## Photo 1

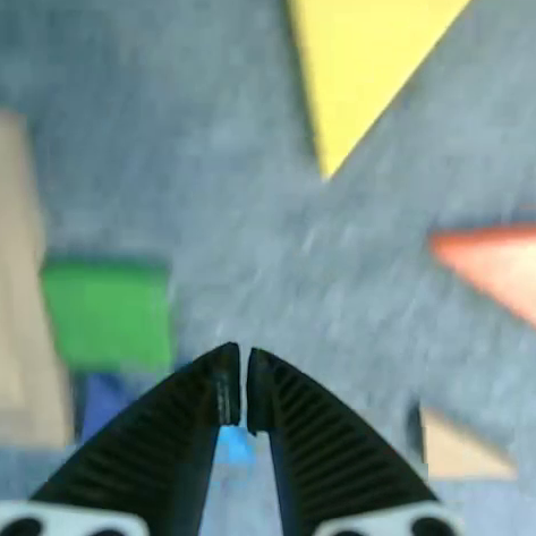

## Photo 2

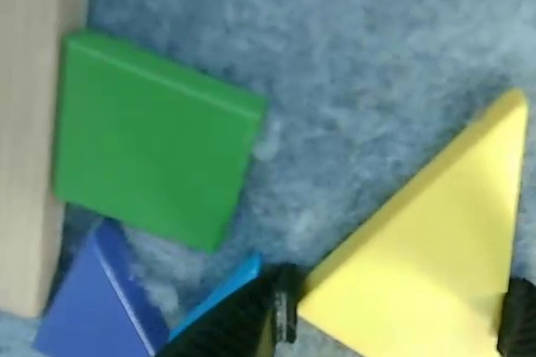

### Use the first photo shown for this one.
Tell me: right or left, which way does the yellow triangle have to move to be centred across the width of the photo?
Left

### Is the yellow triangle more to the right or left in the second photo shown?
Right

